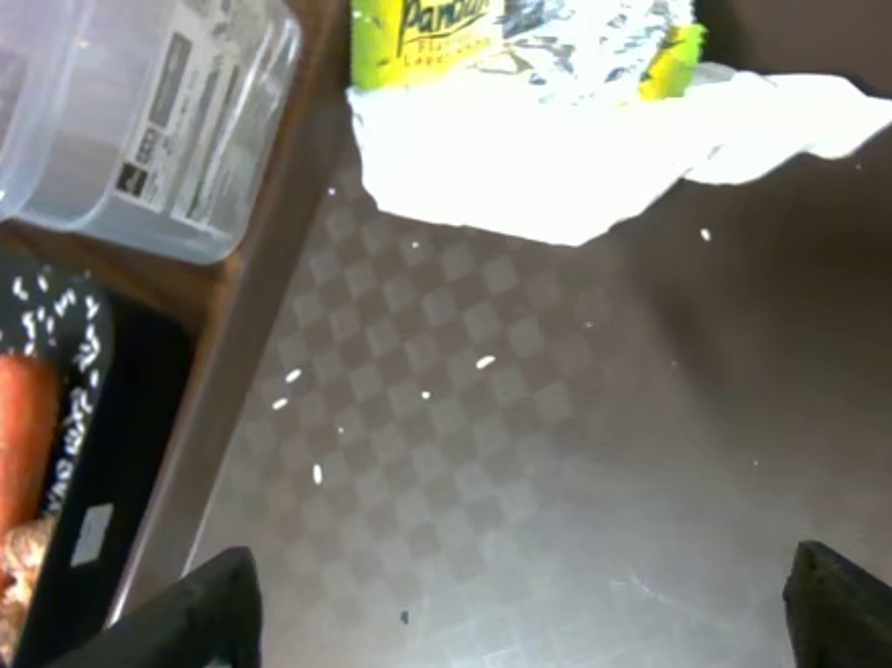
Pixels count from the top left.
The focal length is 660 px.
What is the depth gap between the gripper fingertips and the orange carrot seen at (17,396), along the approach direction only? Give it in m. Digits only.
0.161

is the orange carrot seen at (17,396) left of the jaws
Yes

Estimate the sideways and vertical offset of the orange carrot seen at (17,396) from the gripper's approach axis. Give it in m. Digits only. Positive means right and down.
[-0.210, 0.052]

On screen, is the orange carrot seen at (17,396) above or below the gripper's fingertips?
Above

